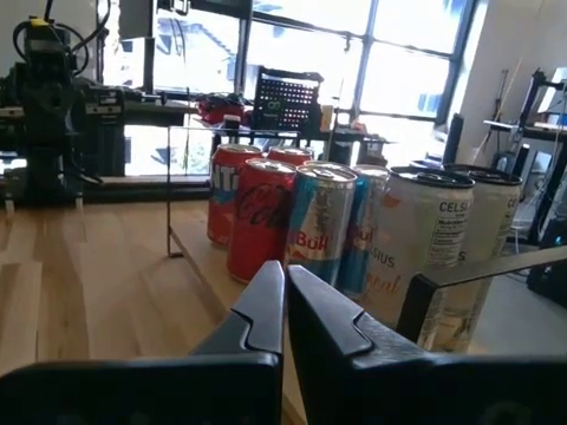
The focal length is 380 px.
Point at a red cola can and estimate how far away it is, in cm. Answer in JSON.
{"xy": [232, 155], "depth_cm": 44.7}
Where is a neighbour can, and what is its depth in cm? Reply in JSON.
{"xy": [497, 184], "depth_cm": 27.1}
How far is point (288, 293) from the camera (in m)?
0.09
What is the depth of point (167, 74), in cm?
343.8
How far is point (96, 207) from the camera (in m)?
0.70
